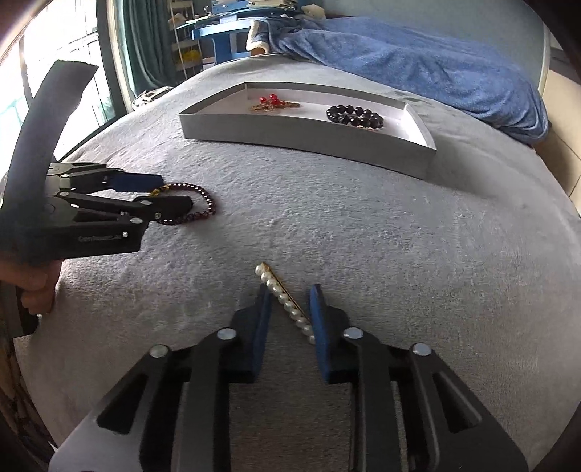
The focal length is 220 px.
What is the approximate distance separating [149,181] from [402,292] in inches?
8.95

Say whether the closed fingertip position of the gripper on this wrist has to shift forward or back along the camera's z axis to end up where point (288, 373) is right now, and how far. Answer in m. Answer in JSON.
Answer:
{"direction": "back", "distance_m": 0.036}

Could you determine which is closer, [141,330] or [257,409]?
[257,409]

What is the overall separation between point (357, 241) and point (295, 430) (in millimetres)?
120

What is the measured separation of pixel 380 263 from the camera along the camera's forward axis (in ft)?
0.440

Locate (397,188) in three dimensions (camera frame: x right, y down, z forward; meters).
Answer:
(0.100, -0.045, 0.184)

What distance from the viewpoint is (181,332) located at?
10.4cm

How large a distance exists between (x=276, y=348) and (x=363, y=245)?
86 millimetres

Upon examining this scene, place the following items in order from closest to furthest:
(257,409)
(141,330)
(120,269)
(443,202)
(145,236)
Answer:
1. (257,409)
2. (141,330)
3. (120,269)
4. (145,236)
5. (443,202)

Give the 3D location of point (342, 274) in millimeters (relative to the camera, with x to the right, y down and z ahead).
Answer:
(33, 22, 130)

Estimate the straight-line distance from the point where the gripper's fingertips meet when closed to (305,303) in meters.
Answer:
0.014

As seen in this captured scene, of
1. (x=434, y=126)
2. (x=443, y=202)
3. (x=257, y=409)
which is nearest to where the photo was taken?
(x=257, y=409)

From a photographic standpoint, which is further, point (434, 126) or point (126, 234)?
point (434, 126)

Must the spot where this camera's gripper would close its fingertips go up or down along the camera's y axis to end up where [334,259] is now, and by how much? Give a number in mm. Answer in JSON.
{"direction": "up", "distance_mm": 23}

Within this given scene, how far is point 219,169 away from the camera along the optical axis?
0.660ft

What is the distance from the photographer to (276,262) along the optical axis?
0.135 meters

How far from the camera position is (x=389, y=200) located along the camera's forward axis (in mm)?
173

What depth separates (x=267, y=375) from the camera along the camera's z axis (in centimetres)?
9.2

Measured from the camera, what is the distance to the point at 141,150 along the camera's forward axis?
0.808 ft

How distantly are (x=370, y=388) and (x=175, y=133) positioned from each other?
1.139 feet

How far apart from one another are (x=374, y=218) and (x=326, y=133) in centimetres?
9.6

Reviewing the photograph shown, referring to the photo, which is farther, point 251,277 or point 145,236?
point 145,236

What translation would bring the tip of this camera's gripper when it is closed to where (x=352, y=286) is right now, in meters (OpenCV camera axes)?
(0.037, -0.008, -0.005)

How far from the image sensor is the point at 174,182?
0.191 meters

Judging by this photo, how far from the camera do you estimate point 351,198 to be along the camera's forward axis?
0.566 feet

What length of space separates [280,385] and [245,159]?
195 millimetres

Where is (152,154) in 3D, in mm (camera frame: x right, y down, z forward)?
(-172, -106, 234)
